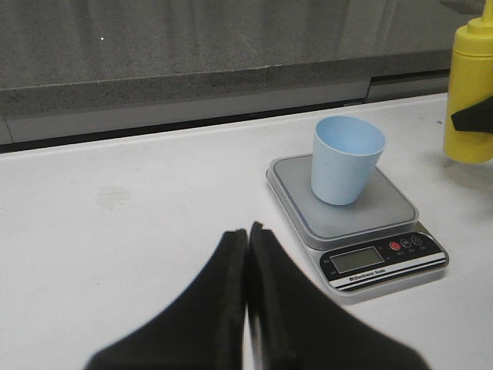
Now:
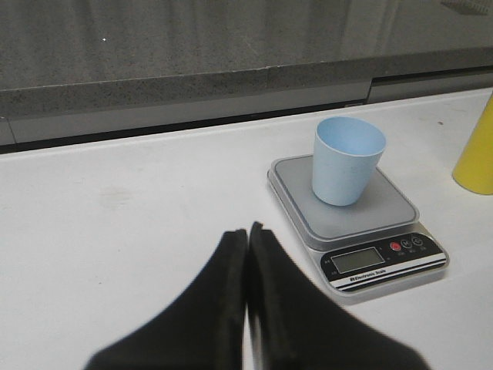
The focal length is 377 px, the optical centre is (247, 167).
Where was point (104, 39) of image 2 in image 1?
[102, 38]
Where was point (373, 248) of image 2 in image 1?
[373, 248]
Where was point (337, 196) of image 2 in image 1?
[336, 195]
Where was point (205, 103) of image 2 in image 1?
[203, 103]
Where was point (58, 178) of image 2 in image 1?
[56, 178]
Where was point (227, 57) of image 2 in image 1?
[226, 56]
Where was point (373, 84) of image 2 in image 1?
[371, 83]
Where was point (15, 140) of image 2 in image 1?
[12, 140]
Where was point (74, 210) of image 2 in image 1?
[72, 210]
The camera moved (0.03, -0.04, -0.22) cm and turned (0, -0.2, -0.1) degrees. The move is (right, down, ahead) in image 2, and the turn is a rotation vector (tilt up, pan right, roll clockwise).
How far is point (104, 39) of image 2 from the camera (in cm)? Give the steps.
Same point in image 1: (102, 38)
Lens distortion: small
Corrected for the turn = (102, 38) rotated by (0, 0.2, 0.1) degrees = (104, 38)
Disparity in y = 38 - 39 = -1 px, too small to triangulate
Depth ~ 63.4 cm
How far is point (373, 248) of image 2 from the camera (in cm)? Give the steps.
Same point in image 1: (373, 248)
Lens distortion: small
Corrected for the turn = (373, 248) rotated by (0, 0.2, 0.1) degrees = (374, 248)
Disparity in x = 374 - 373 = 1 px, too small to triangulate
Depth ~ 41.4 cm
